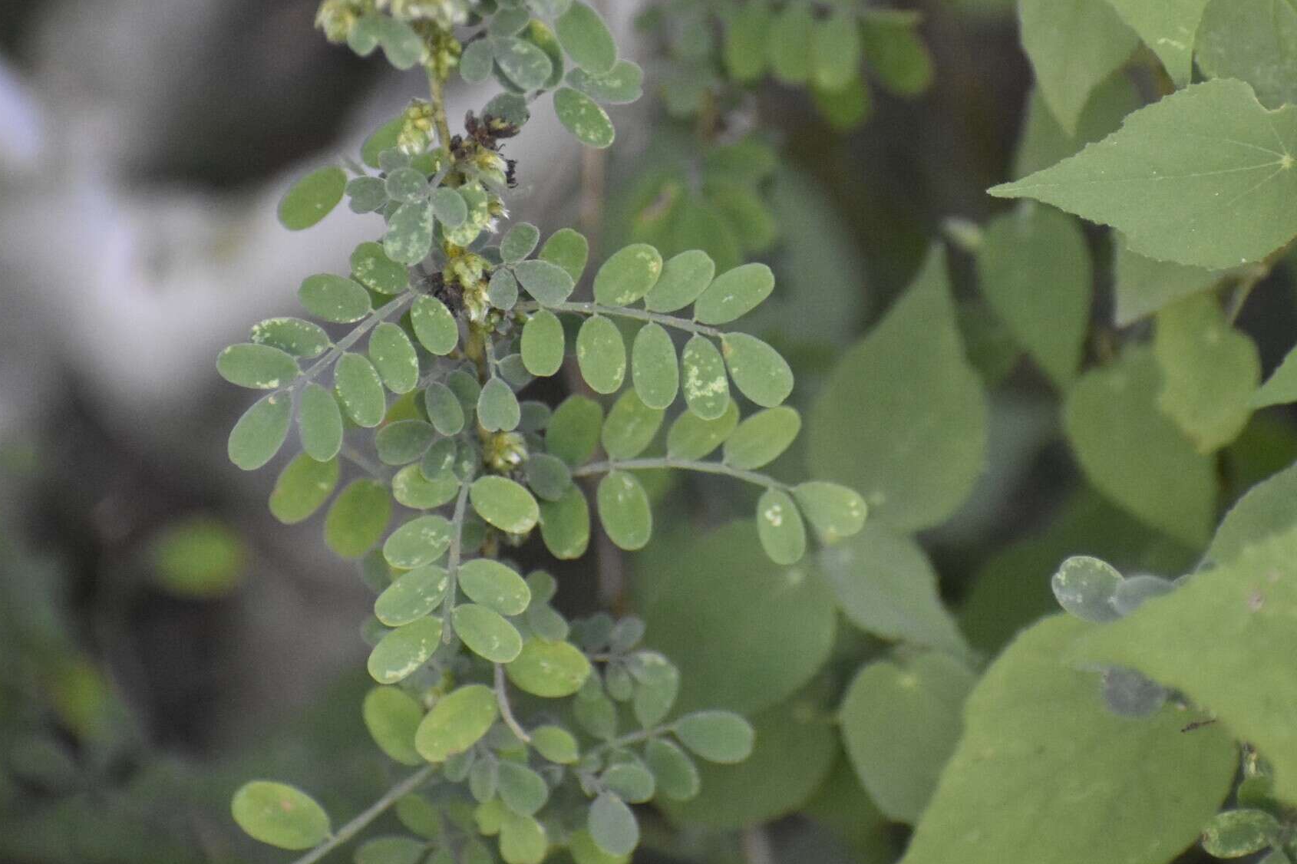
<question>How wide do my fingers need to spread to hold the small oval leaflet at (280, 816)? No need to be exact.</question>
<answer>8 millimeters</answer>
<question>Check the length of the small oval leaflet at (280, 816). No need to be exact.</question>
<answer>13 millimeters</answer>
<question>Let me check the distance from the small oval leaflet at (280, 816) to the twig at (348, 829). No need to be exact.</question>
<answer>11 millimeters</answer>
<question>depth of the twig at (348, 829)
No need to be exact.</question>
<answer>230 millimeters</answer>
